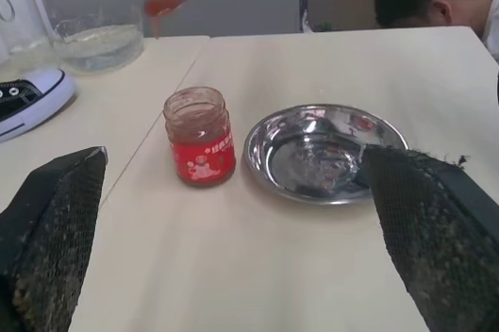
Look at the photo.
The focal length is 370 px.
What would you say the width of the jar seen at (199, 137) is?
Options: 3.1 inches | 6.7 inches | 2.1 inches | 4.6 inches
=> 2.1 inches
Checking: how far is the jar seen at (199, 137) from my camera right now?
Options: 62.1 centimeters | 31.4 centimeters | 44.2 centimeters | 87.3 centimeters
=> 31.4 centimeters
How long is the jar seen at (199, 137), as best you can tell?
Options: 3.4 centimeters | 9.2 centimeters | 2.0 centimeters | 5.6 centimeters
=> 9.2 centimeters
